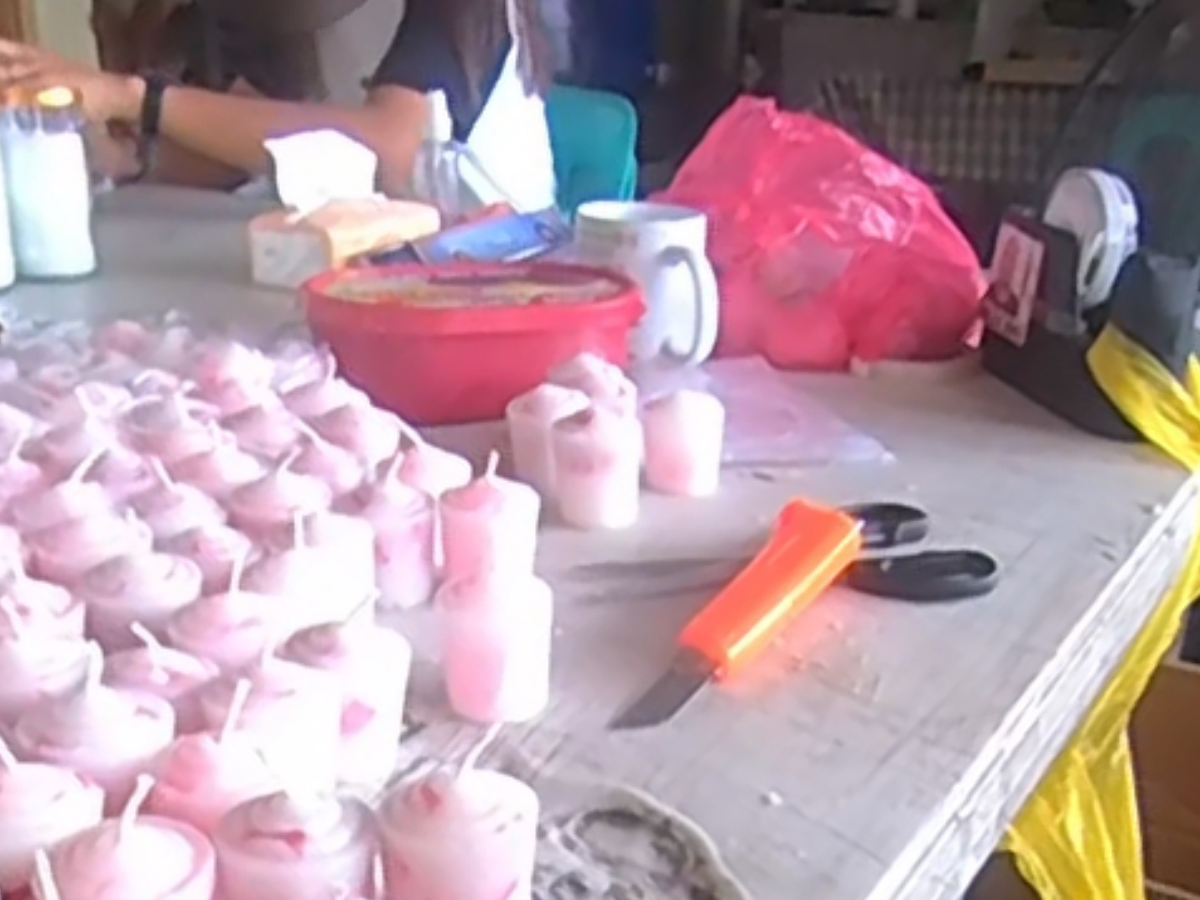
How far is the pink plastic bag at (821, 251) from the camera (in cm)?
98.7
